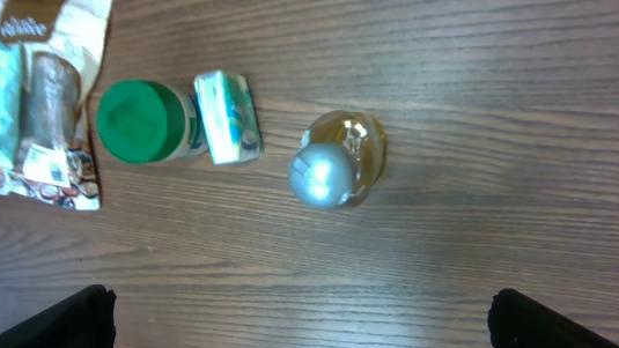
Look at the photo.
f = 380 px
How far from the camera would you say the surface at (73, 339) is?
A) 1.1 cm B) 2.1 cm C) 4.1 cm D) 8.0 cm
D

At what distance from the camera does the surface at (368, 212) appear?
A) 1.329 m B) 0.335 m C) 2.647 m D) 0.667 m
B

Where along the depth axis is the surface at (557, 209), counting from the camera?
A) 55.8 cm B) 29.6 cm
B

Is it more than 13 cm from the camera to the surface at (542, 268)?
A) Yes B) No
A

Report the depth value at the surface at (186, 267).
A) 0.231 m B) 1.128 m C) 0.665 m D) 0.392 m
D

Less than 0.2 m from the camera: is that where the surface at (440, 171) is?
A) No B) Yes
A

